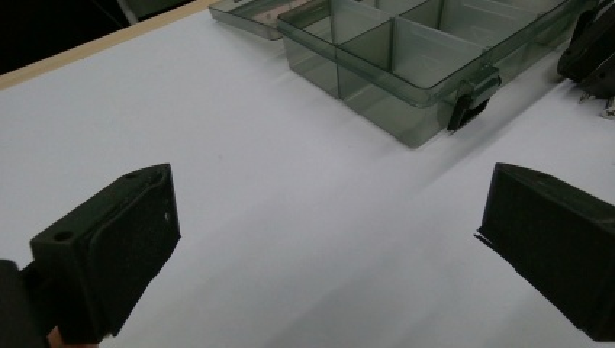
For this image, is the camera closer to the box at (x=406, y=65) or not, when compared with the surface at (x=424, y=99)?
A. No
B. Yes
A.

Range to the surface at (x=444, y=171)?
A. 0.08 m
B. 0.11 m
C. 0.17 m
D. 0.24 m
C.

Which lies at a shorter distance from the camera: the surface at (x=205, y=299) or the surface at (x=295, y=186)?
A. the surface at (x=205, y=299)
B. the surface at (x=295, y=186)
A.

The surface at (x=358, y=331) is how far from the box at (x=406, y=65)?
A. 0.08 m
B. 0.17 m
B.

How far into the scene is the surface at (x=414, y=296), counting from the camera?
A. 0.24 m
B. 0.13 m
B.

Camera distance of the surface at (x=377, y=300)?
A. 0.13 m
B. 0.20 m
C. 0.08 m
A.

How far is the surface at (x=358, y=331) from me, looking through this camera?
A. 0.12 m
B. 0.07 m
A.

